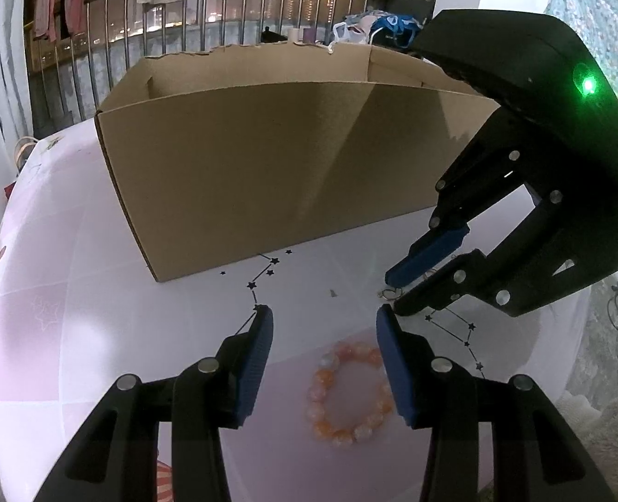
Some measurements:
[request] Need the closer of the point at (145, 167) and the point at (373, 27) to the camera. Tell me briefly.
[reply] Should be the point at (145, 167).
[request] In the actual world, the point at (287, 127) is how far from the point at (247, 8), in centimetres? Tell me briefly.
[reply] About 228cm, straight-line.
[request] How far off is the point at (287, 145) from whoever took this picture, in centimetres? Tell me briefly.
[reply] 14cm from the camera.
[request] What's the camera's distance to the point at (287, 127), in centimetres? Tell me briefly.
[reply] The depth is 13cm.
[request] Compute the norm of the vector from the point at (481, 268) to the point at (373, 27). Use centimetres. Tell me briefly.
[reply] Looks like 181cm.
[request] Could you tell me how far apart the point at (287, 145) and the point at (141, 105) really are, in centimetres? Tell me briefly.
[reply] roughly 7cm
